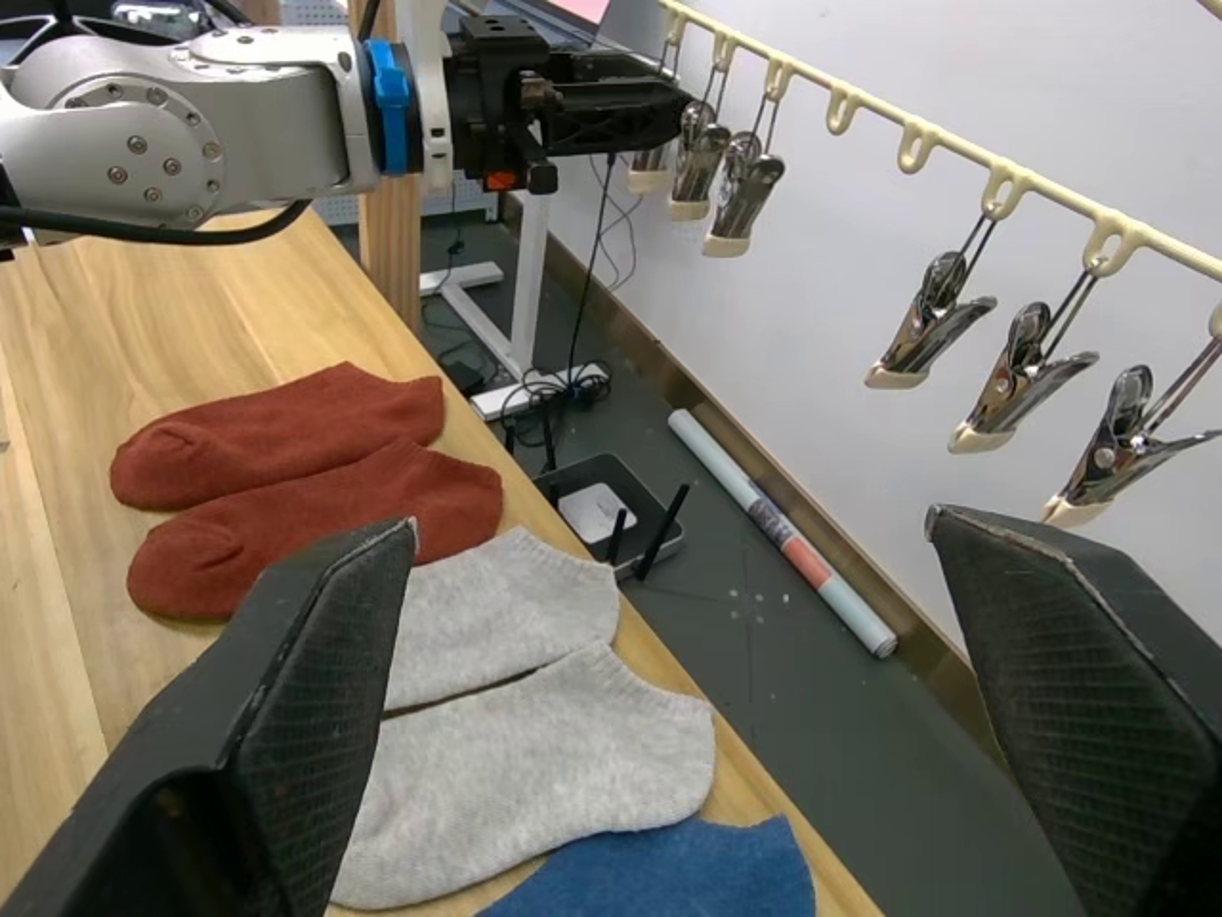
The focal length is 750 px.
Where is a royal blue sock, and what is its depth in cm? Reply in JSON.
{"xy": [694, 868], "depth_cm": 31.8}
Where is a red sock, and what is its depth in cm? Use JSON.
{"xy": [201, 558], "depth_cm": 38.9}
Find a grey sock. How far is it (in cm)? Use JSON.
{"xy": [499, 610], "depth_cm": 40.5}
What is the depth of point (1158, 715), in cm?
6.3
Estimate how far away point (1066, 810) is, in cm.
7.5
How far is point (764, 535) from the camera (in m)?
1.36
